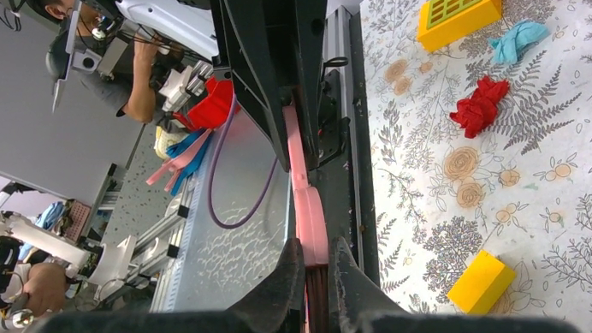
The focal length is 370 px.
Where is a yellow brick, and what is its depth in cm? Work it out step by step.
Location: (483, 282)
Endpoints: (465, 272), (497, 298)
Span in pixels = sqrt((497 - 465)^2 + (298 - 272)^2) = 41 px
Real span ≈ 3.2 cm
Distance from the camera = focal length * real span / span in pixels = 370 * 3.2 / 41 = 28.9 cm
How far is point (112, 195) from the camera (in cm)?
222.4
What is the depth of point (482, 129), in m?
0.388
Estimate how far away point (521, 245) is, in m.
0.311
